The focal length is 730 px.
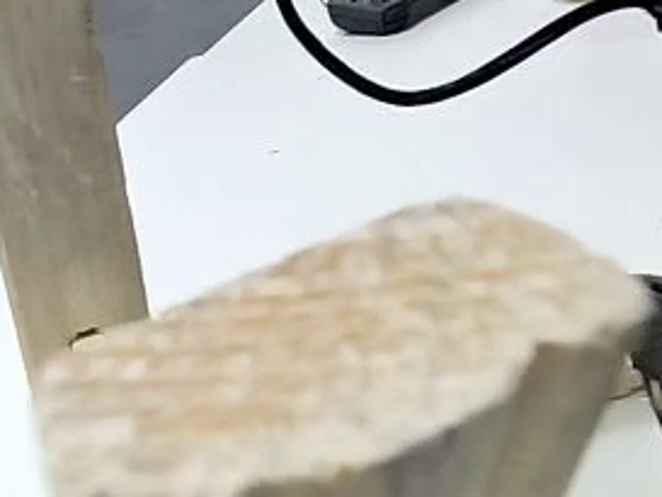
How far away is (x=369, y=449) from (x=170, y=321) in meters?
0.028

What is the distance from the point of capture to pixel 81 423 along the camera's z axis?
0.197ft

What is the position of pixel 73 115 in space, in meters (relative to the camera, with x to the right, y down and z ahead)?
(-0.051, -0.026, 0.145)

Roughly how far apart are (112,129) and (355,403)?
0.109 metres

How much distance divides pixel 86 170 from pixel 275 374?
3.84 inches

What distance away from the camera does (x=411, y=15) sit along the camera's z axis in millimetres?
756

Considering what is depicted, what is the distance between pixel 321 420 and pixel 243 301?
2.2 cm

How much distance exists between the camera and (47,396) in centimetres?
6.3

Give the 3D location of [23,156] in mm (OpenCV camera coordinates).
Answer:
(-60, -18, 143)

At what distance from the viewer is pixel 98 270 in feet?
0.496

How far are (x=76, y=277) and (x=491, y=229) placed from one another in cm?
10.0

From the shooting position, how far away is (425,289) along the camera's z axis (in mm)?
72

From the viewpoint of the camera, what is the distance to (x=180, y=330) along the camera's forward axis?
0.239 ft

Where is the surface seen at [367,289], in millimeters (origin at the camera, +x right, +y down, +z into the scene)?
(4, 4, 74)

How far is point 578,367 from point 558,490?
0.056ft

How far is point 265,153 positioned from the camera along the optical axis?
22.60 inches

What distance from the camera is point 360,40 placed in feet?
2.541

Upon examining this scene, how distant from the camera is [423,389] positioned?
6.1 centimetres
